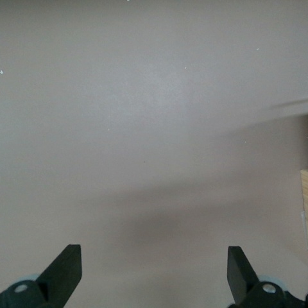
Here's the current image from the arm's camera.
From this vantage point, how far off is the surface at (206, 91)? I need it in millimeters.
559 mm

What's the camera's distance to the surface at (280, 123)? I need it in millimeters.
559 mm

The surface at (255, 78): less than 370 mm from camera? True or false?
False

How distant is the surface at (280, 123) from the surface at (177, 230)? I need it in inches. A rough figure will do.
14 in

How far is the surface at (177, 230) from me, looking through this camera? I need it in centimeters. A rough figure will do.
59 cm

